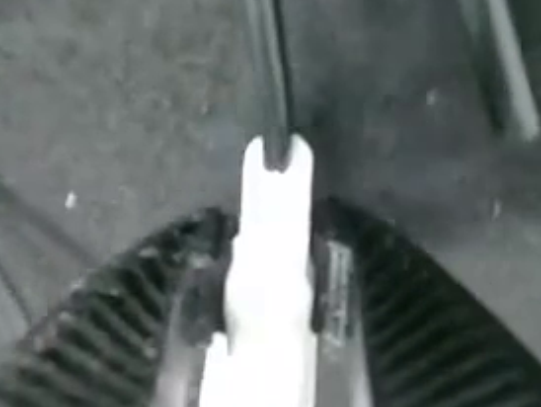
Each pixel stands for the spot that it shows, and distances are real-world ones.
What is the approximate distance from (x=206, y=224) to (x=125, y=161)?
1.5cm

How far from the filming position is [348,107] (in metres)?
0.11

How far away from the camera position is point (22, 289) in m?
0.16

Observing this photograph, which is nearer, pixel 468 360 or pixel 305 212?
pixel 468 360

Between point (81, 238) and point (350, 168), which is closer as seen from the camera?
point (350, 168)

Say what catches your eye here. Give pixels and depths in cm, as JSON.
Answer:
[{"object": "white plug", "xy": [269, 315], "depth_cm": 12.4}]

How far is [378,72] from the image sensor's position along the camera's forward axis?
108 millimetres

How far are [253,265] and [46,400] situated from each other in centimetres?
3.5

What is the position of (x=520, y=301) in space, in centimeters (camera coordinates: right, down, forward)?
(3.9, 1.5, 14.2)

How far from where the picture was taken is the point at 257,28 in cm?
10.0

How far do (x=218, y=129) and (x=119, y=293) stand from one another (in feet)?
0.08

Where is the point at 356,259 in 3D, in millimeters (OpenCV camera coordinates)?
(11, 7, 117)

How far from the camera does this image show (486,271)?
0.450 feet

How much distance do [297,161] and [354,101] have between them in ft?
0.04

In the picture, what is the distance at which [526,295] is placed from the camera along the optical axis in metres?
0.14

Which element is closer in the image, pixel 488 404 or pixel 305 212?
pixel 488 404

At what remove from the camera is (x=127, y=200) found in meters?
0.14

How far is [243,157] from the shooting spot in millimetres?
124
